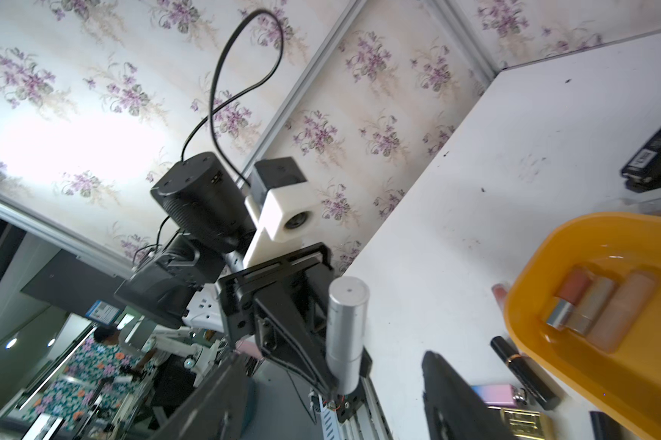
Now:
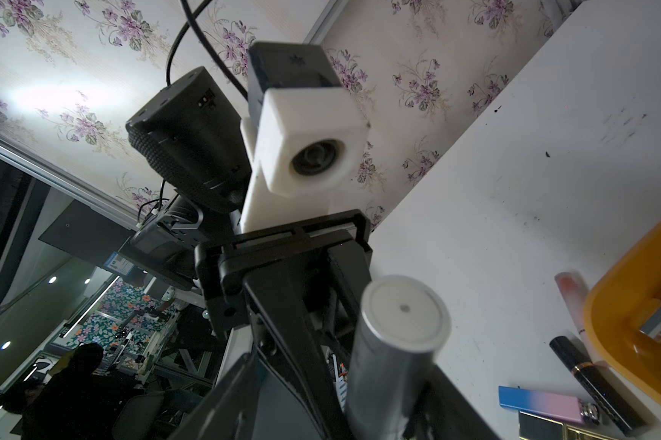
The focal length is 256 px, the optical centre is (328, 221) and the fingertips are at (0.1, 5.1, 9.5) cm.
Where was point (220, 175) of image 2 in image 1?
[222, 227]
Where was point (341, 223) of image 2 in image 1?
[311, 253]
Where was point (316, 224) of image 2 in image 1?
[295, 256]
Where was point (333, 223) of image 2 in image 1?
[306, 253]
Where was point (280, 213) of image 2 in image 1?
[273, 252]
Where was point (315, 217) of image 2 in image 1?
[293, 251]
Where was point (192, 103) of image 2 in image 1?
[207, 180]
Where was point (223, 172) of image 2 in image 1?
[224, 225]
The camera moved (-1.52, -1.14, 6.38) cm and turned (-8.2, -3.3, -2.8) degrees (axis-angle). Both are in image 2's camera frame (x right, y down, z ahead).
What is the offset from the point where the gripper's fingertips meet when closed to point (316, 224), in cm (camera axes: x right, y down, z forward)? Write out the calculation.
In image 1: (295, 256)
Lens distortion: small
With the camera's turn undone = (295, 256) rotated by (8.2, 3.3, 2.8) degrees = (309, 218)
Shift in x = 309 - 316 = -7 px, too small to triangulate
Estimated depth ~ 14.3 cm
Right of the camera = (x - centre x) * depth / focal length = (316 - 328) * 14.3 / 256 = -0.7 cm
Down from the camera = (y - centre y) * depth / focal length = (224 - 221) * 14.3 / 256 = 0.2 cm
From the fingertips = (right, down, depth) - fingertips = (-0.7, 0.2, 14.3) - (0.1, 5.1, 9.5) = (-0.8, -4.9, 4.8) cm
Would closing now pinch that exact spot? no
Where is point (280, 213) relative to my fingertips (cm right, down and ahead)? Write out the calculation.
In image 1: (273, 252)
Lens distortion: small, but non-square pixels can throw off triangulation
Estimated depth ~ 13.3 cm
Right of the camera = (x - centre x) * depth / focal length = (280 - 328) * 13.3 / 256 = -2.5 cm
Down from the camera = (y - centre y) * depth / focal length = (213 - 221) * 13.3 / 256 = -0.4 cm
From the fingertips = (right, down, depth) - fingertips = (-2.5, -0.4, 13.3) - (0.1, 5.1, 9.5) = (-2.6, -5.5, 3.8) cm
Would closing now pinch that exact spot? no
